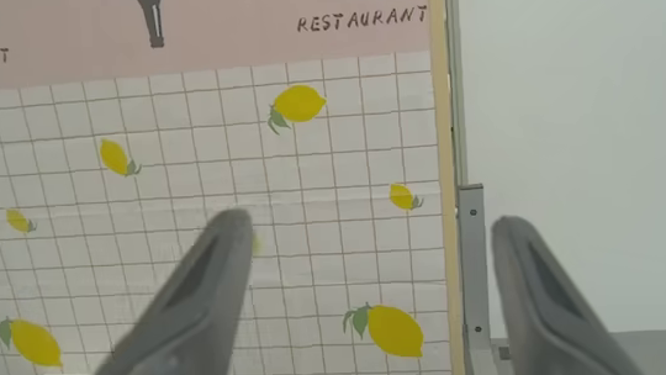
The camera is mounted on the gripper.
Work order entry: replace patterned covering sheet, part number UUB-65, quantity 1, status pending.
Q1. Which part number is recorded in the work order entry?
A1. UUB-65

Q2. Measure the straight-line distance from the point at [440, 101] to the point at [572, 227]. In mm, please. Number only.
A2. 386

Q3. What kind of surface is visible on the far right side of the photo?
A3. The far right side shows a plain, whitish surface.

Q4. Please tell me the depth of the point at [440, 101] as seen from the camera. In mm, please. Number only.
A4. 828

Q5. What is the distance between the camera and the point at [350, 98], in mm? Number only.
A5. 845

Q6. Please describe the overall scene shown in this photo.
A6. A light-coloured sheet with a grid and yellow fruit motifs fills the left and centre of the view, with a pink band bearing printed lettering along its top. To the right are a pale yellow vertical edge, a grey metal piece and a plain whitish surface. Two blurry grey gripper fingers extend into the foreground from below.

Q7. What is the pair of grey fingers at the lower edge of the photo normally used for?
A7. Gripping and holding objects

